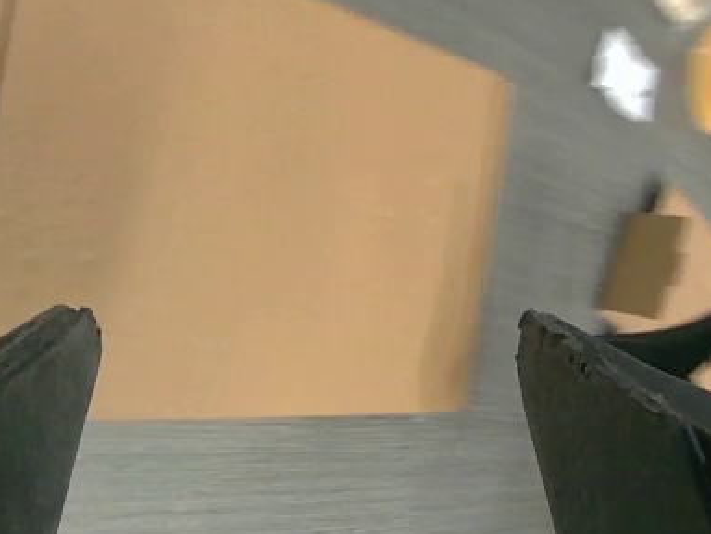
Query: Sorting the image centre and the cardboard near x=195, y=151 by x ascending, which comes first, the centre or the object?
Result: the object
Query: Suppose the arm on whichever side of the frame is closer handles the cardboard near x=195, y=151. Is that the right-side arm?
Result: no
